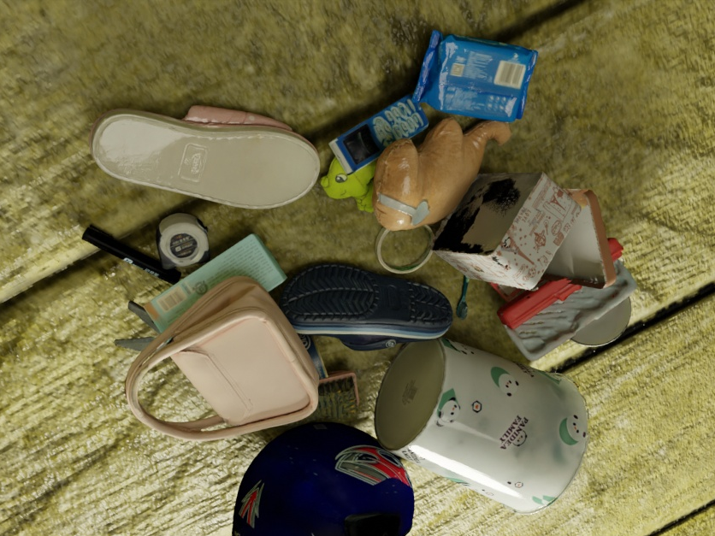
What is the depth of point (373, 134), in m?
0.976
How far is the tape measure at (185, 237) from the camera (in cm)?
100.0
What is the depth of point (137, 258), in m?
0.991
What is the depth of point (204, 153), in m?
0.913
